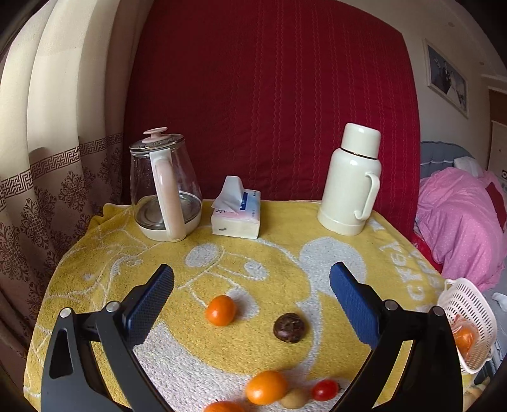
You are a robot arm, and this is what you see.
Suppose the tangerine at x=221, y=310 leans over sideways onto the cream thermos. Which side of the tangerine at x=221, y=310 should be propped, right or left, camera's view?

right

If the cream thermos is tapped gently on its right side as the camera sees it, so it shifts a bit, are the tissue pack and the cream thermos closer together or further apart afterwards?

closer together

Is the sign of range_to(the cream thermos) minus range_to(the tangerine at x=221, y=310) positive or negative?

positive

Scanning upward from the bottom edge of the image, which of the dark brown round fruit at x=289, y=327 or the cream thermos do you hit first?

the dark brown round fruit

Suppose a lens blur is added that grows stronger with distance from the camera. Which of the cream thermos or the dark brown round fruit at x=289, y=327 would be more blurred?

the cream thermos

